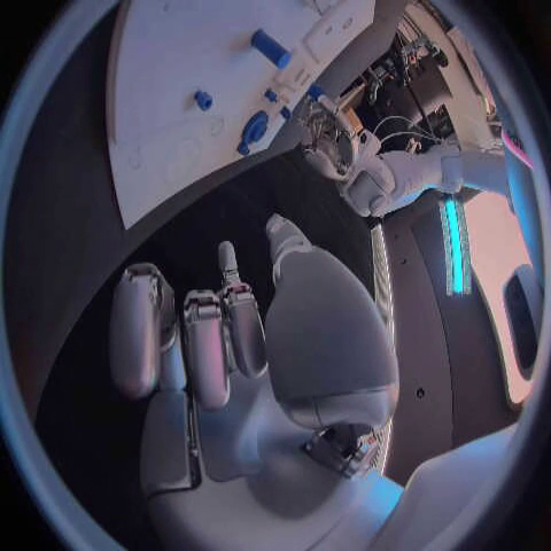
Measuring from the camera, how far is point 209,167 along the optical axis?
0.767 ft

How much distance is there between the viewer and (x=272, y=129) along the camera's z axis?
314mm

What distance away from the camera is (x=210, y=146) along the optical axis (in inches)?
7.53

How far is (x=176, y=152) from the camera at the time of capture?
0.467 ft

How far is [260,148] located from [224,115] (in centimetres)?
22.0

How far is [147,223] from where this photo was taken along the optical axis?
0.20 meters

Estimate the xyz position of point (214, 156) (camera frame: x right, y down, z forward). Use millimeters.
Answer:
(-97, -160, 221)

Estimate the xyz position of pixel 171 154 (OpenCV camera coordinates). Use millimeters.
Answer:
(-118, -114, 138)

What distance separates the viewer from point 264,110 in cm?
22.2

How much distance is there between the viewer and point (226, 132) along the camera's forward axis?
196mm

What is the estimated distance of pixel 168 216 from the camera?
247mm

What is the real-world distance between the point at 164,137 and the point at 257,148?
28.5cm

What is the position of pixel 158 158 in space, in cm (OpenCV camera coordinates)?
(-12.5, -10.3, 12.6)

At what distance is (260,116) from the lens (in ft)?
0.71
